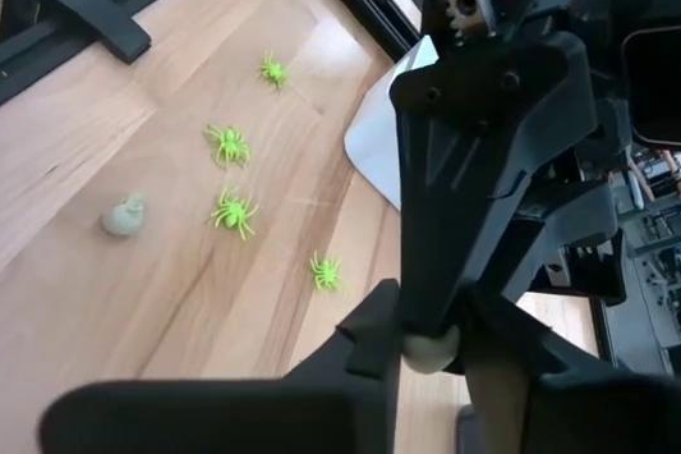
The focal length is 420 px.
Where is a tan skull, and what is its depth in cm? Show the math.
Position in the image: (125, 218)
Edges: (118, 204), (137, 232)
Size in pixels = √((137 − 118)² + (232 − 204)²) = 34 px
Physical size ≈ 1.5 cm
Depth = focal length × physical size ÷ size in pixels = 420 × 1.5 ÷ 34 = 18.5 cm
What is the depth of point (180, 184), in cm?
23.6
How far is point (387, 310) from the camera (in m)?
0.09
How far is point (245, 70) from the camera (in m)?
0.31
